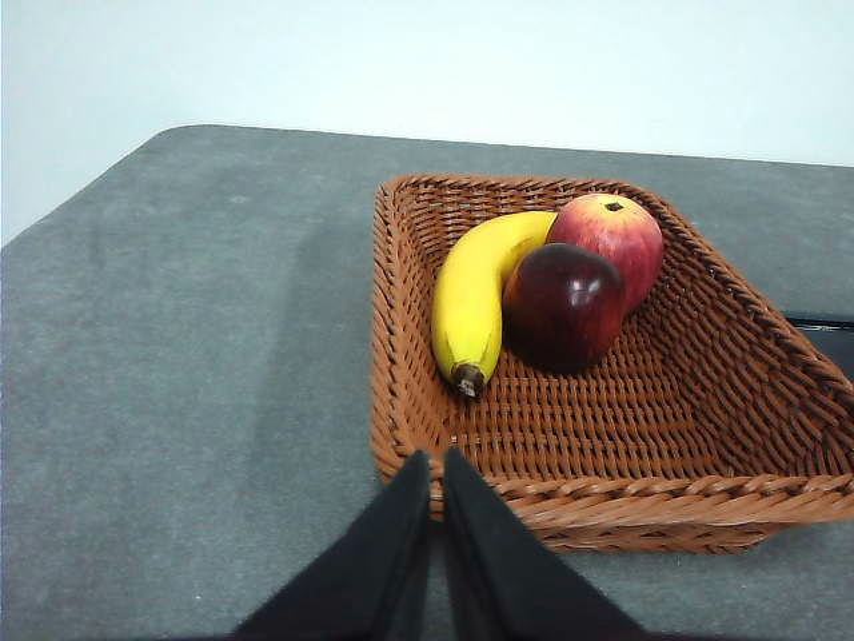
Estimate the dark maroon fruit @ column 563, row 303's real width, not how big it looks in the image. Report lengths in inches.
2.3 in
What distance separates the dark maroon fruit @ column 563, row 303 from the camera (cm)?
30.0 cm
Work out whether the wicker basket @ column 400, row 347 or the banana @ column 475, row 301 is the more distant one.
The banana
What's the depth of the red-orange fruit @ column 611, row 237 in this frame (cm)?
33.7 cm
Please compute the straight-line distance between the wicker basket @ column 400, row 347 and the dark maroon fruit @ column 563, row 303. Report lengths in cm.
9.8 cm
